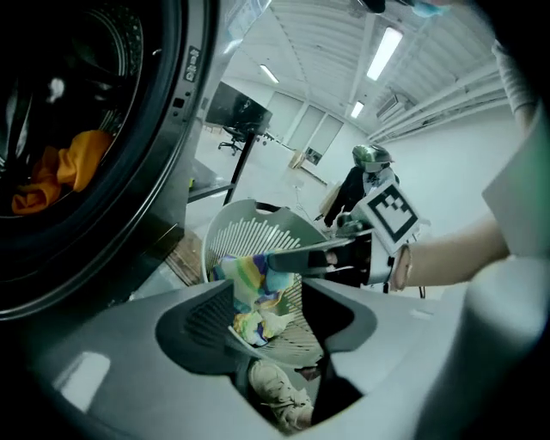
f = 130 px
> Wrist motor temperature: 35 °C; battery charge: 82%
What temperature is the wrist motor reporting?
The wrist motor is reporting 35 °C.
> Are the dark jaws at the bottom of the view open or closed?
They are open.
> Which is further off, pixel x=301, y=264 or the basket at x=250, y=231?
basket at x=250, y=231
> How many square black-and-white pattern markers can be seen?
Just one.
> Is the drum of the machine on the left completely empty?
No, there is some orange cloth inside it.
